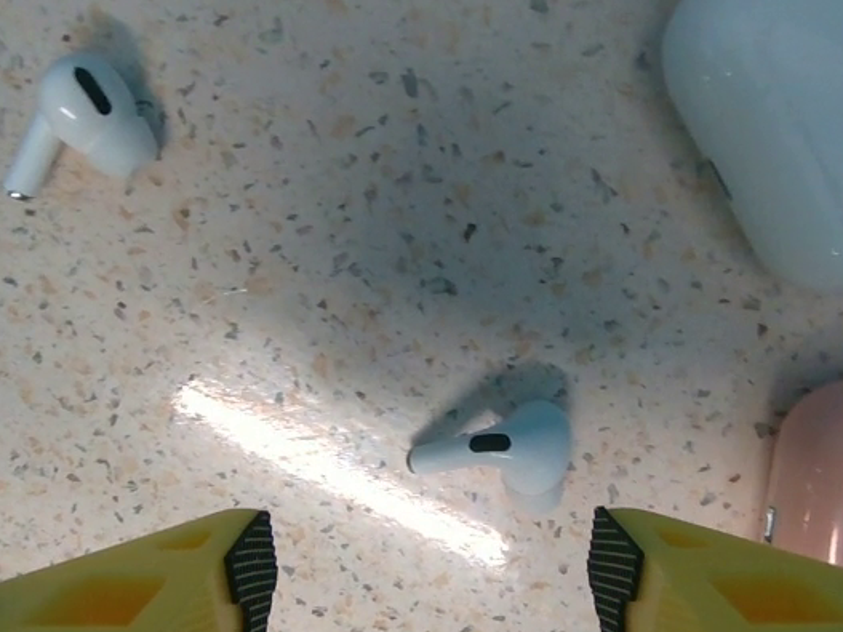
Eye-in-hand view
Input: Determine whether the white stemmed earbud at pixel column 527, row 445 is within 2 centimetres of the end-effector fingertips.
Output: No.
